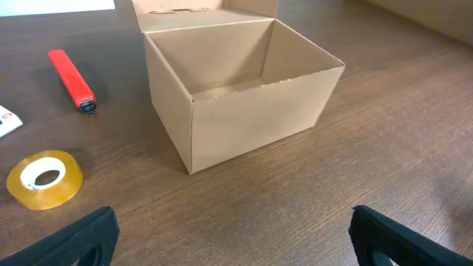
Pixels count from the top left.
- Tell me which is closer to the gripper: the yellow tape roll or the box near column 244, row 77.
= yellow tape roll
